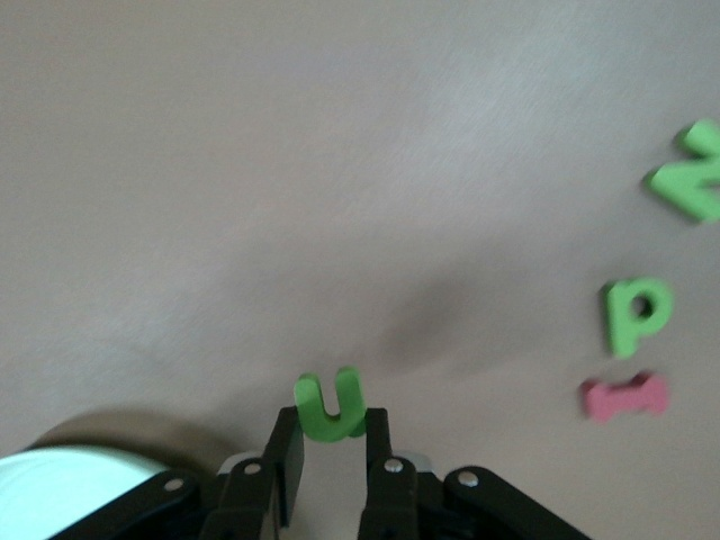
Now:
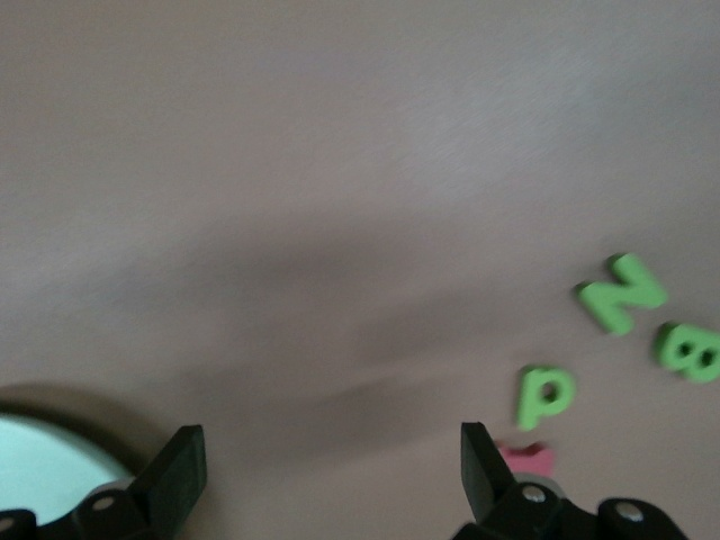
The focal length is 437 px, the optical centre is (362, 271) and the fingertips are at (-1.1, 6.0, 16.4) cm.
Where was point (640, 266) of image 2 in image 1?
[717, 131]
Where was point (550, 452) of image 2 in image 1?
[660, 379]
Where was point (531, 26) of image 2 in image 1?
out of view
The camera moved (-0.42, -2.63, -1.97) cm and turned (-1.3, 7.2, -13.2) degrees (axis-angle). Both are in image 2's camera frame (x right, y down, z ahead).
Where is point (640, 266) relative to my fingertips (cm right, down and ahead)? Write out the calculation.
In image 1: (717, 131)
Lens distortion: small
With the camera's turn undone = (717, 131) rotated by (1.3, -7.2, 13.2) degrees = (657, 205)
Disparity in y = 205 − 266 = -61 px
Pixels from centre = 205 − 271 = -66 px
Depth = (focal length × move down − pixels from centre × move ahead) / disparity = (437 × (-2.63) − (-66) × (-1.97)) / (-61) = (-1149.31 − 130.02) / (-61) = -1279.33 / (-61) = 21.0 cm
Right of the camera ≈ 13.5 cm
Down from the camera ≈ -0.3 cm
Offset = (right, down, depth) − fingertips = (13.5, -0.3, 21.0) − (-1.1, 6.0, 16.4) = (14.6, -6.3, 4.6) cm
Between the fingers? no
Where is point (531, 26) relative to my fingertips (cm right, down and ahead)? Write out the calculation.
In image 1: out of view, so can't triangulate
Estimated depth ≈ 19.6 cm
Right of the camera ≈ 7.7 cm
Down from the camera ≈ -11.2 cm
Offset = (right, down, depth) − fingertips = (7.7, -11.2, 19.6) − (-1.1, 6.0, 16.4) = (8.8, -17.2, 3.2) cm
Between the fingers? no
